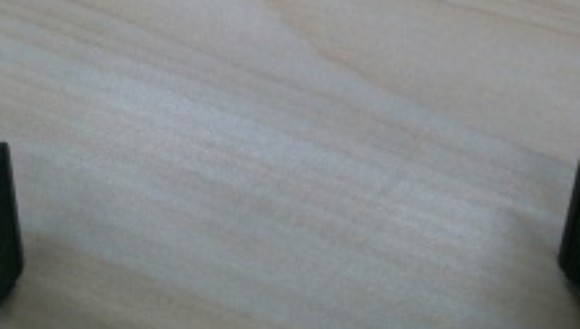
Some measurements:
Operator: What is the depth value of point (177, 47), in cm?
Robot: ~11.6 cm
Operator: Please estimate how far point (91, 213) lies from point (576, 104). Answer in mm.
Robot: ~96 mm
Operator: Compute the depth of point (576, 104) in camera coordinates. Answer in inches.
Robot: ~4.6 in
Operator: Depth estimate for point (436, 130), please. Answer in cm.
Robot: ~11.2 cm
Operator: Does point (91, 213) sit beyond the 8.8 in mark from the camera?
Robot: nope
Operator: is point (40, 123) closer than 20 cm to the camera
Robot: yep
